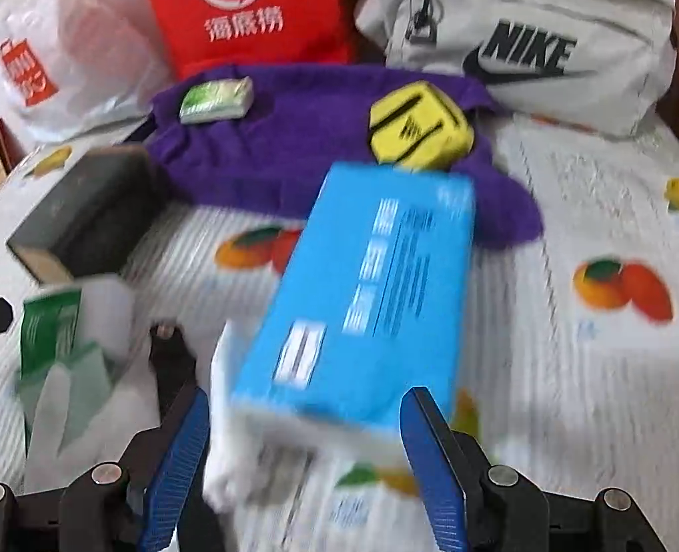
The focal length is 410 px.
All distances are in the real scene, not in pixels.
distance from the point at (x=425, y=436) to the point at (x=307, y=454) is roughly 0.11 m
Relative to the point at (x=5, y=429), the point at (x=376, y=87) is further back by 0.20 m.
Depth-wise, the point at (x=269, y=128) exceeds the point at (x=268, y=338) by 0.22 m.
